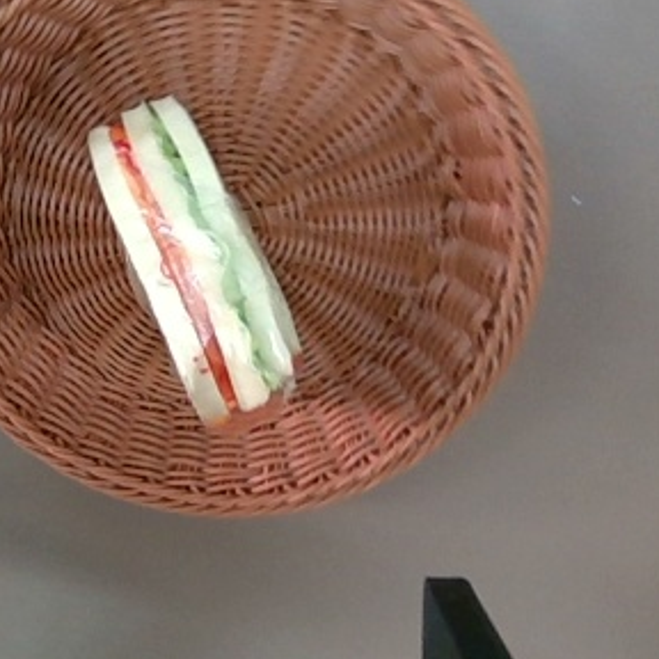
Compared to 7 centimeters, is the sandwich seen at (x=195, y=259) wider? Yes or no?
No
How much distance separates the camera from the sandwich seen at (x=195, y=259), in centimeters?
37 centimeters
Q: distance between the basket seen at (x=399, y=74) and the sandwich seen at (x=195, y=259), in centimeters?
14 centimeters
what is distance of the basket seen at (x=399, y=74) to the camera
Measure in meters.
0.42 meters
